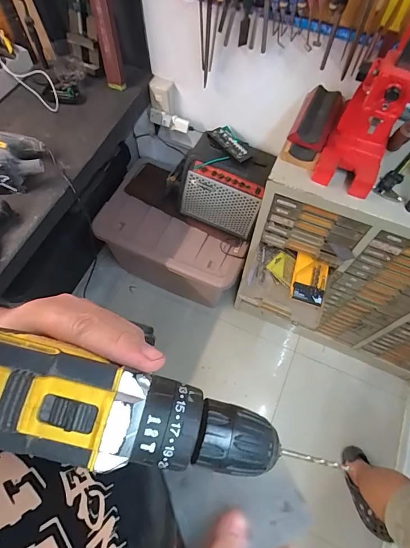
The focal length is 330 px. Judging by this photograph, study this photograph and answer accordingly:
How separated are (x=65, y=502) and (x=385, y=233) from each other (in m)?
0.780

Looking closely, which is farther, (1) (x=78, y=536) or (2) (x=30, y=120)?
(2) (x=30, y=120)

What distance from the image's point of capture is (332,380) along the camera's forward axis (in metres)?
1.467

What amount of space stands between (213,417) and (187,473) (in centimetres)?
18.8

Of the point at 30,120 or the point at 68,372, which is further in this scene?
the point at 30,120

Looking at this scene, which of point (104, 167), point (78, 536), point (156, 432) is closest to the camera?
point (156, 432)

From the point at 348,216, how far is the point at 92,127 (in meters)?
0.815

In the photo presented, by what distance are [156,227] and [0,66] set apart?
70.2 centimetres

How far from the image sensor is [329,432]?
4.699 feet

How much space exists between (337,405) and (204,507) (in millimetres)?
1330

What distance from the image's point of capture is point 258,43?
2.723 ft

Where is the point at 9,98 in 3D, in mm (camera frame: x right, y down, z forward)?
(-626, -559, 1059)

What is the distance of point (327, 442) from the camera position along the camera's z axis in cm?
141.9

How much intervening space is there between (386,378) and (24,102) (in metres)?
1.710

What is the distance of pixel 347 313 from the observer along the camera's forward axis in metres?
1.162

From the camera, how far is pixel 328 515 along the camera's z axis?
1.235 metres

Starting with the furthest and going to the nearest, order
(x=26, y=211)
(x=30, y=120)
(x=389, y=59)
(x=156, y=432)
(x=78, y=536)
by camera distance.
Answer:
(x=30, y=120), (x=26, y=211), (x=389, y=59), (x=78, y=536), (x=156, y=432)

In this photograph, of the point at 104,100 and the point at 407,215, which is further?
the point at 104,100

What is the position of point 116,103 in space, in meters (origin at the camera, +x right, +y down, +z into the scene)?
(-0.285, -0.549, 1.067)

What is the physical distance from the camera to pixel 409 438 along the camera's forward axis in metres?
1.308

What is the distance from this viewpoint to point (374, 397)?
1.406 m

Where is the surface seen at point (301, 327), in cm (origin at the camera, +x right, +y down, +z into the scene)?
(43.1, 23.9, 147.4)

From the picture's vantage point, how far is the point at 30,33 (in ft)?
3.370
